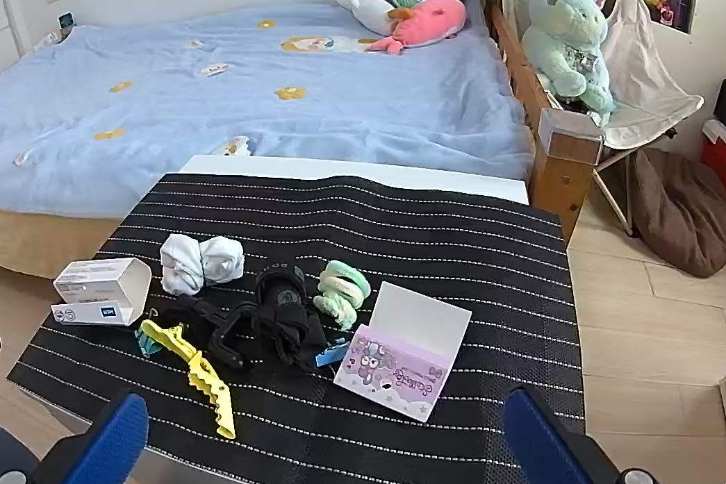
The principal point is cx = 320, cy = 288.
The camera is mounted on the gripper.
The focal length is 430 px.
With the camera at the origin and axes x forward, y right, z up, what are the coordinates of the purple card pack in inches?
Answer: (10.0, 1.9, -2.0)
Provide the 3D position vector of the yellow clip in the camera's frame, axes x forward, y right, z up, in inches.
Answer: (10.3, -3.0, -2.5)
